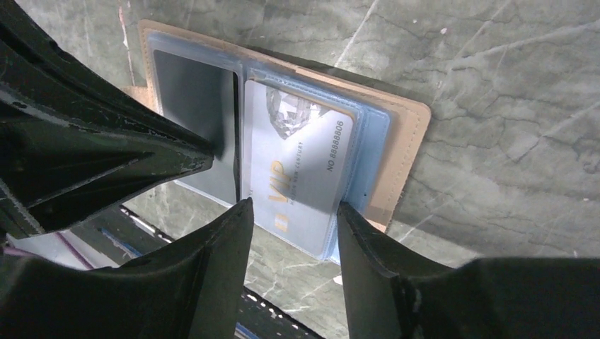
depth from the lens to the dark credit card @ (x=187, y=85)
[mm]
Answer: 160 millimeters
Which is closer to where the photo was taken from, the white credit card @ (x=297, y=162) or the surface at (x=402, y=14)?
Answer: The surface at (x=402, y=14)
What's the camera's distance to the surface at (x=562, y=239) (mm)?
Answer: 116 millimeters
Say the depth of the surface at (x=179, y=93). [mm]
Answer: 165 millimeters
